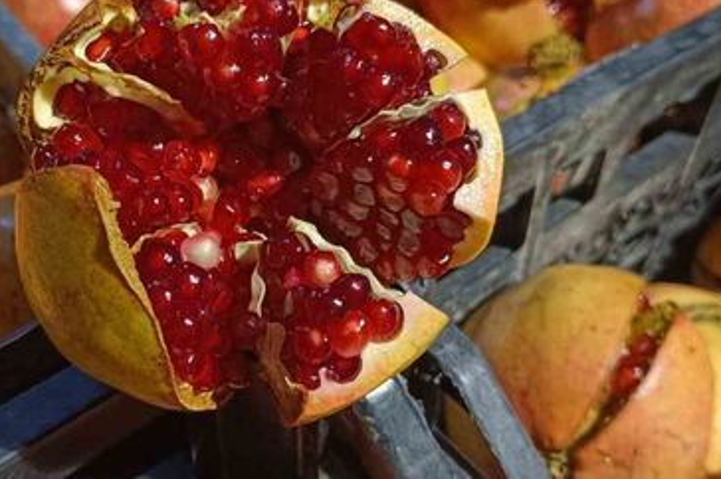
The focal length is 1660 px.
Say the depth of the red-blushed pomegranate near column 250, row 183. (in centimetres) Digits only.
37.0
